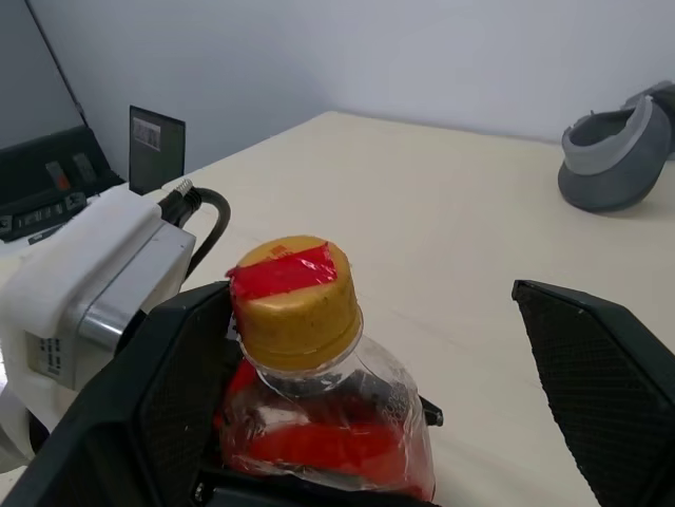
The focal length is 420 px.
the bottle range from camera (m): 0.106
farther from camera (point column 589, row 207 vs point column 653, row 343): point column 589, row 207
